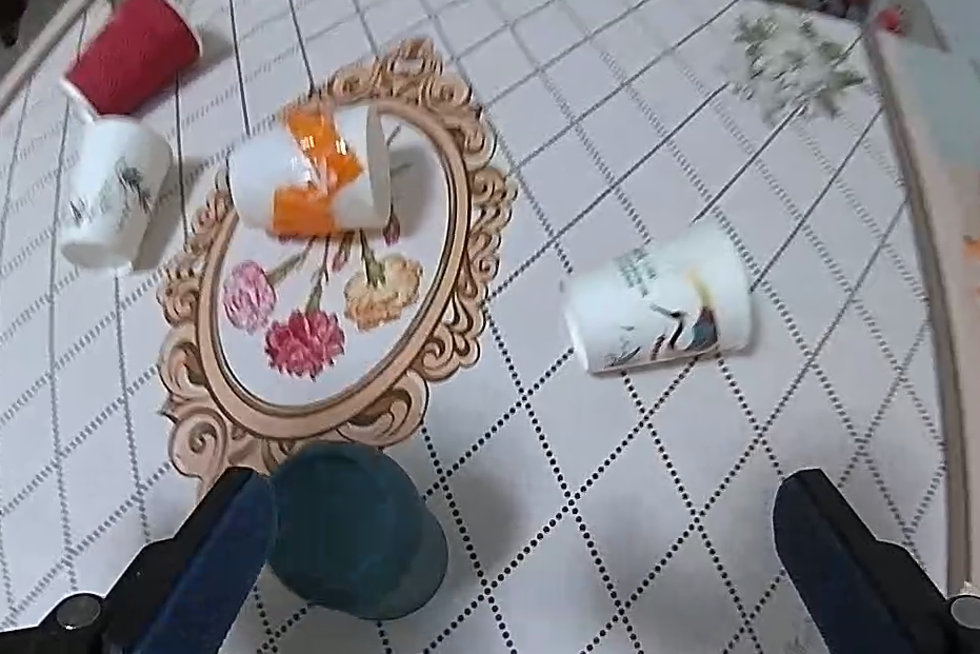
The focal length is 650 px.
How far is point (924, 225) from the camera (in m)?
0.38
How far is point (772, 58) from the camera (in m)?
0.45
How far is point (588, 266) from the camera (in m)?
0.35
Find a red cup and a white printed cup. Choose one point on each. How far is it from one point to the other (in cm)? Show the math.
Red cup: pixel (143, 45), depth: about 38.4 cm
White printed cup: pixel (670, 302), depth: about 28.1 cm
Offset in the image plane: about 38.1 cm
Depth offset = 38.4 - 28.1 = 10.3 cm
Straight-line distance = sqrt(offset in the image plane^2 + depth offset^2) = sqrt(38.1^2 + 10.3^2) = 39.5 cm
